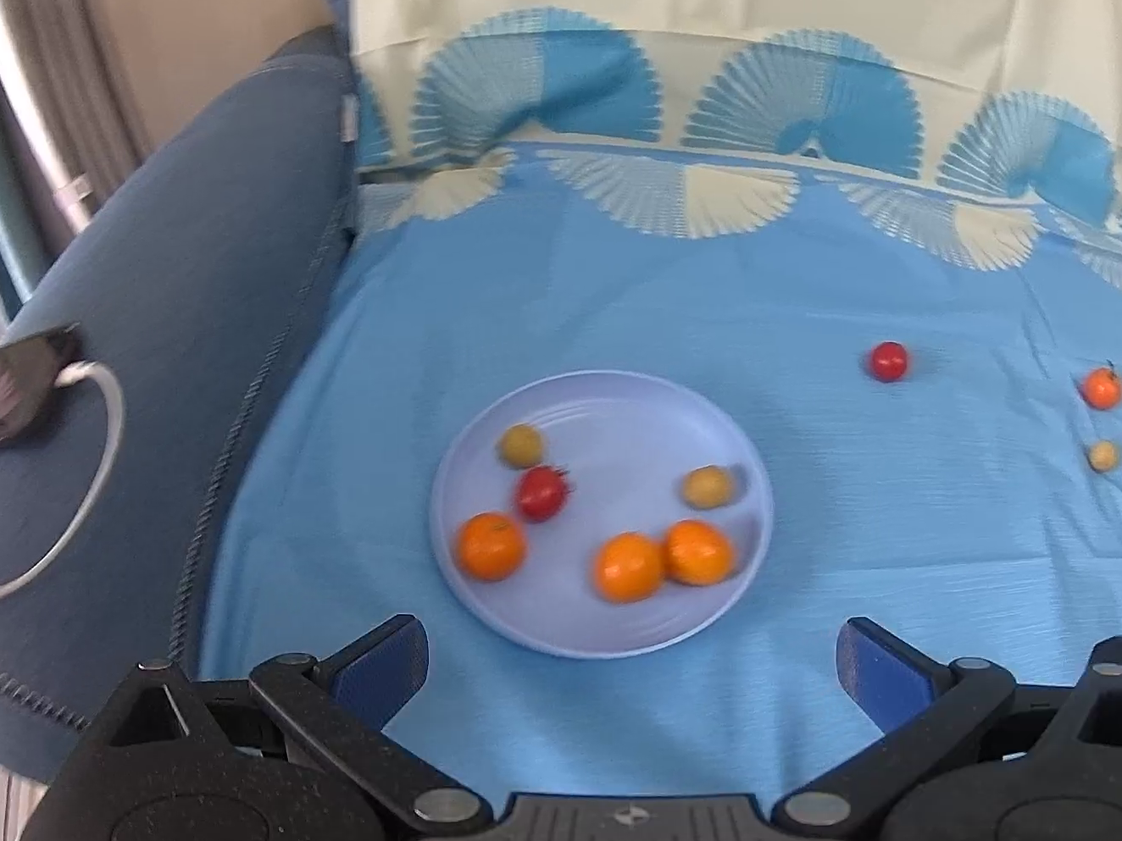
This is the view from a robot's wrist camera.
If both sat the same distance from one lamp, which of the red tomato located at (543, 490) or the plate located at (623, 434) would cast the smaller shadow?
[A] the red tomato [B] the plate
[A] the red tomato
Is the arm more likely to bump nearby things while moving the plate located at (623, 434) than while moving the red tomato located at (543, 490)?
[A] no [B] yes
[B] yes
